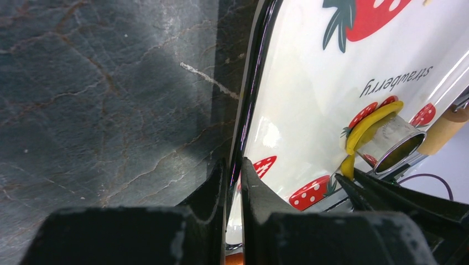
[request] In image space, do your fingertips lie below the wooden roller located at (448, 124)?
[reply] yes
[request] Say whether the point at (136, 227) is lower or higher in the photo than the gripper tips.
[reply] lower
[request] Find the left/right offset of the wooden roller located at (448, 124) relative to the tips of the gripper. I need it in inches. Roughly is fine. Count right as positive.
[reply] +13
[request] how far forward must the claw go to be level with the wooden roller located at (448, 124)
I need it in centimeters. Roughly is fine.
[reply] 17
